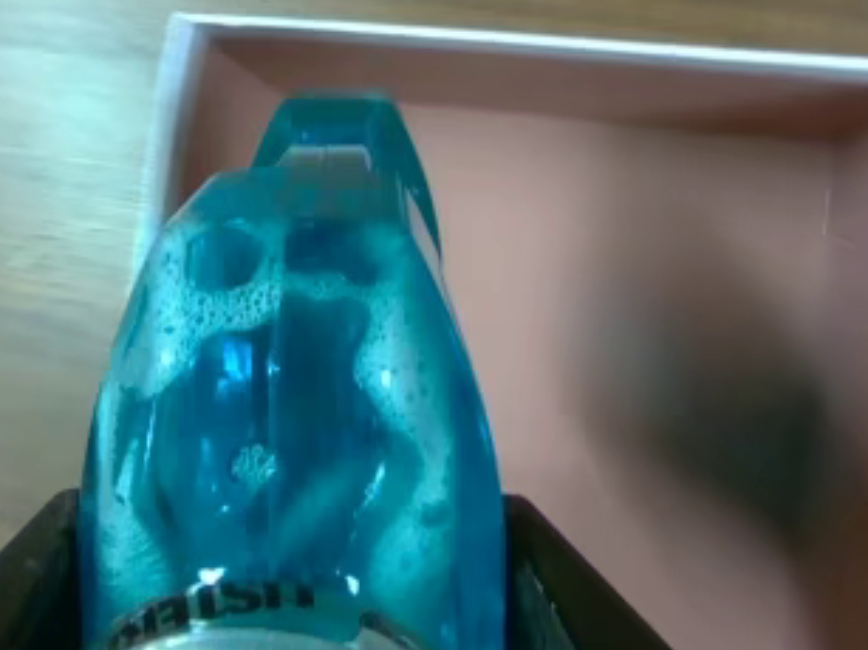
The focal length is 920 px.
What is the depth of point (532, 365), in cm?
30.8
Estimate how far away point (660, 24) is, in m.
0.311
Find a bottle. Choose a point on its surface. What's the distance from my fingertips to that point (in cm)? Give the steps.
Where the fingertips would meet: at (303, 534), depth ≈ 9.5 cm
Bottle: at (292, 493), depth ≈ 7.2 cm
Ahead = object depth − fingertip depth = 7.2 − 9.5 = -2.3 cm
Right of the fingertips ≈ -0.1 cm
Down from the fingertips ≈ -1.2 cm
Straight-line distance = √(ahead² + right² + down²) = √((-2.3)² + (-0.1)² + (-1.2)²) = 2.6 cm
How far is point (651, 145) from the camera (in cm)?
30.6
